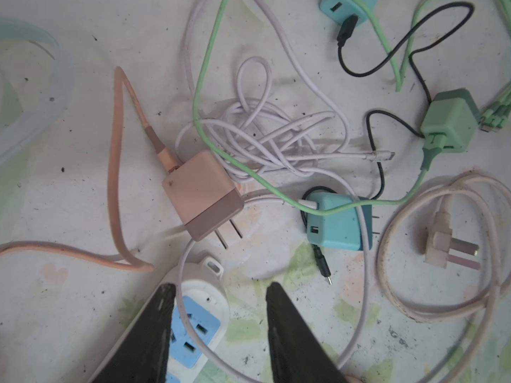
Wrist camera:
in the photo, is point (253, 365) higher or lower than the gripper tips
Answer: Lower.
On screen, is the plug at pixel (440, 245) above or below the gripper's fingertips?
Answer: Above.
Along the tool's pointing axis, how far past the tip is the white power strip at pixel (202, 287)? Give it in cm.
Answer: Approx. 4.8 centimeters.
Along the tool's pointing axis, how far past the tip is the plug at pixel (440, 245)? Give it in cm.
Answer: Approx. 10.1 centimeters.
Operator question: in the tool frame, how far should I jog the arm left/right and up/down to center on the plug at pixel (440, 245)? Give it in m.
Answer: Right by 0.205 meters and down by 0.075 meters.
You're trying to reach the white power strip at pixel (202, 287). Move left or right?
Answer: Left.
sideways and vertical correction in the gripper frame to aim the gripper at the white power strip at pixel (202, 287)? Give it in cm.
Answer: Left by 1.1 centimeters and down by 5.6 centimeters.
